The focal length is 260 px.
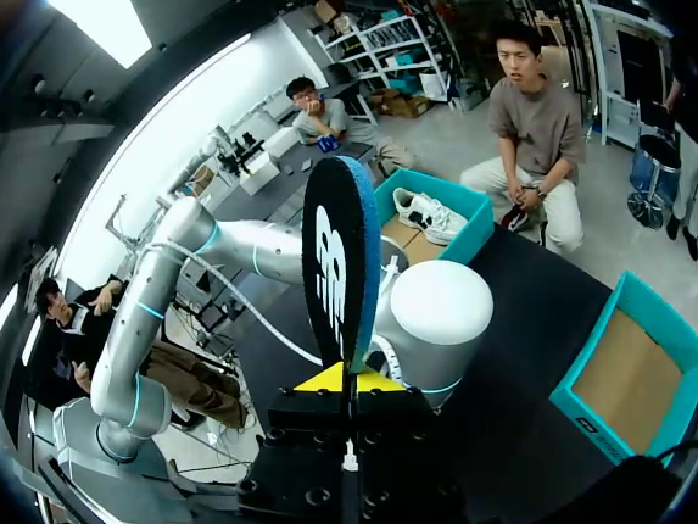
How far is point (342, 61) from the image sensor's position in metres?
3.558

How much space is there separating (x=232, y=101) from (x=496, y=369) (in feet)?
15.589

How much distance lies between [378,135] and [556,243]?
152.9 cm

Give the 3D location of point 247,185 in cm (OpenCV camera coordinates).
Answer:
(-80.4, -61.0, 186.7)

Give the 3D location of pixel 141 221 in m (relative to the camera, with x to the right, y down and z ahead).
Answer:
(-3.700, -0.761, 3.432)

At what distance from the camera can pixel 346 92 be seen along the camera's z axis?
2.999 m

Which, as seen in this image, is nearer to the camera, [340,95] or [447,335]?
[447,335]

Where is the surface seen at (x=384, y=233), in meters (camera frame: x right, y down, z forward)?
(0.126, -0.102, 0.904)

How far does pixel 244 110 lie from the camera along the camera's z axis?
3.534 metres

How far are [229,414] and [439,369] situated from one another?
192.2 cm

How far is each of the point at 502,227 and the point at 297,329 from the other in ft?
2.456

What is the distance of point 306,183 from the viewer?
151.3cm

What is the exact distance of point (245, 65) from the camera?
3.172 metres

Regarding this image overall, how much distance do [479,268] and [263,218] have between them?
1290 millimetres

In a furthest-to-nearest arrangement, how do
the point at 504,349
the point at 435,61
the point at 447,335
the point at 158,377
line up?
the point at 435,61 > the point at 158,377 > the point at 504,349 > the point at 447,335

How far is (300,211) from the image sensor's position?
4.379 ft

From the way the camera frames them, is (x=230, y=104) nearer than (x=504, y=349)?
No

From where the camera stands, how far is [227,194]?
3821 millimetres

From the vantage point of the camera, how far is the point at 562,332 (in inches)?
16.86

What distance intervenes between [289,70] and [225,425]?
510.9 centimetres

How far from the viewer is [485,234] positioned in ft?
2.147

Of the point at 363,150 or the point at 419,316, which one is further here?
the point at 363,150

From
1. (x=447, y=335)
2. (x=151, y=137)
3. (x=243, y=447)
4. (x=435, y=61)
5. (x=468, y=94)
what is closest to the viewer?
(x=447, y=335)
